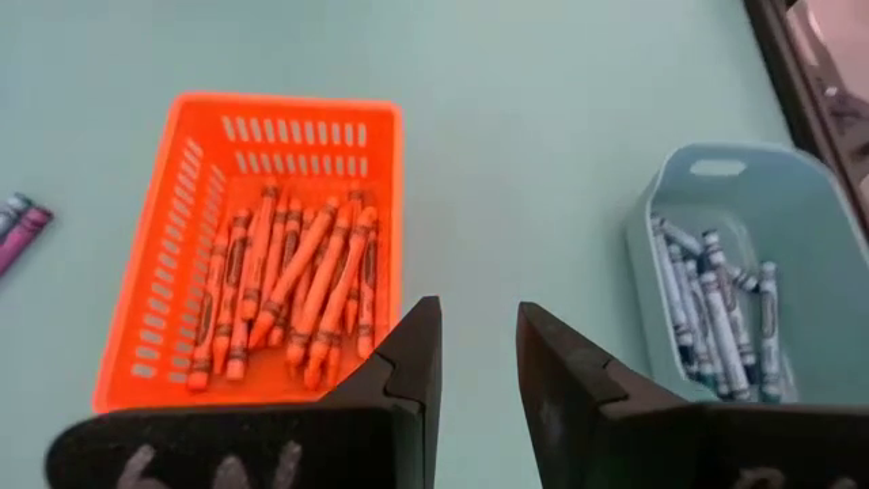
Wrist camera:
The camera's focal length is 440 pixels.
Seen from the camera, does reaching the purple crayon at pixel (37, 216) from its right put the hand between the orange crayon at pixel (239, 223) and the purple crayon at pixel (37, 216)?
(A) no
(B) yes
B
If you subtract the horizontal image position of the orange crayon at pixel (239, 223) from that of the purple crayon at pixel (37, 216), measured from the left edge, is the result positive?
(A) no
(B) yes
A
